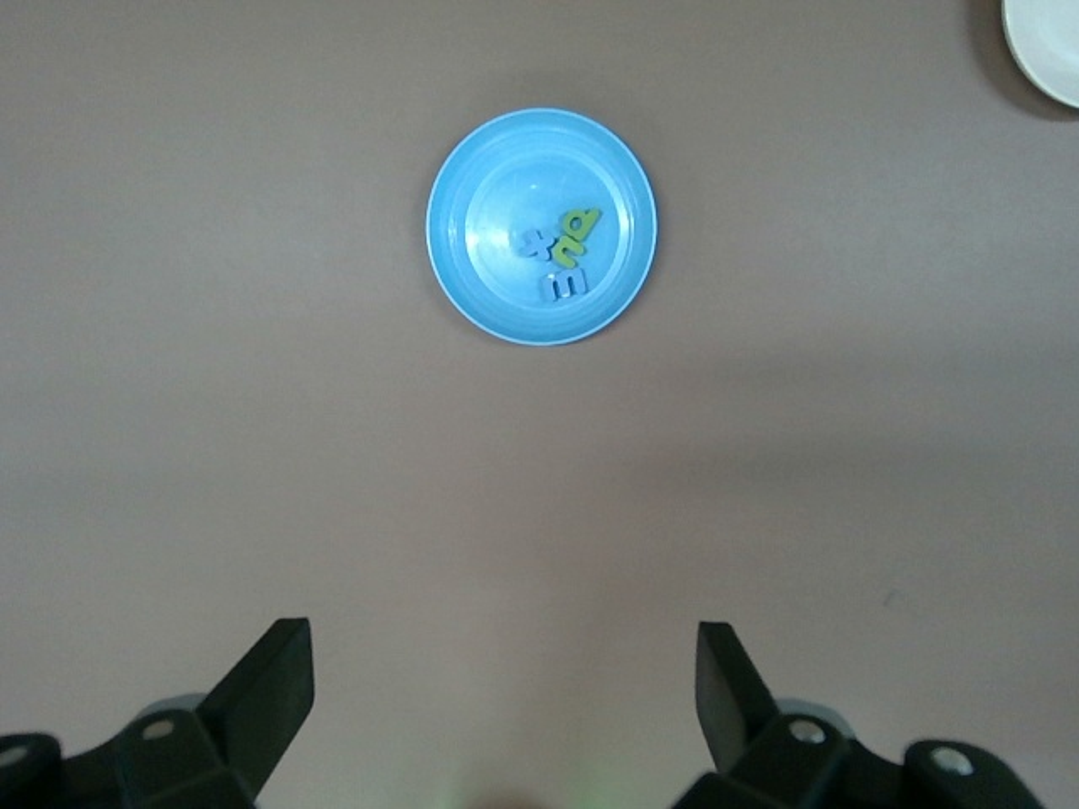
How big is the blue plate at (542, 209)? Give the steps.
True span ≈ 19.8 cm
Edges: (542, 110), (542, 344)
Span in pixels = 344 - 110 = 234 px
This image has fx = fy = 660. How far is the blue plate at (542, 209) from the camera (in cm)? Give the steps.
Depth = focal length * true span / span in pixels = 660 * 19.8 / 234 = 55.8 cm
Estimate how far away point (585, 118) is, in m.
0.544
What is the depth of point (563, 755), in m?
0.682
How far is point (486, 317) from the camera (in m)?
0.584
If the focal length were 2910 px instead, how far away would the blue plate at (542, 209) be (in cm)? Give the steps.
Depth = focal length * true span / span in pixels = 2910 * 19.8 / 234 = 246.2 cm
